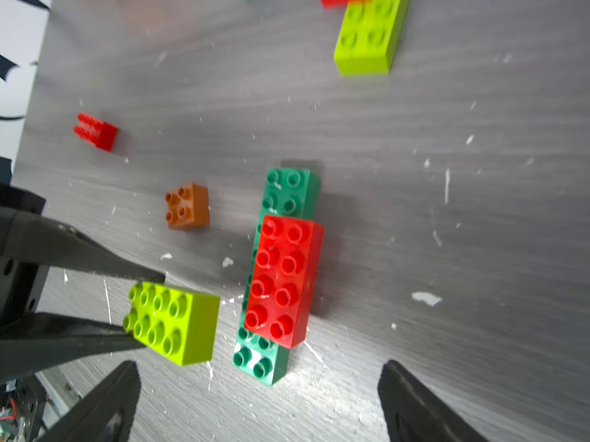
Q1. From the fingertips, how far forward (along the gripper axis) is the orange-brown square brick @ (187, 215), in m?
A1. ~0.133 m.

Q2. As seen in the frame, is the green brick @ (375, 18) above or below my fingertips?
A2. Above.

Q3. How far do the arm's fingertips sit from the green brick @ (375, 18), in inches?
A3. ~7.2 in.

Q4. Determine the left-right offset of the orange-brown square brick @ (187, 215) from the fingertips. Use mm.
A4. Left 64 mm.

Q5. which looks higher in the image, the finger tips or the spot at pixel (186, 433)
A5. The finger tips.

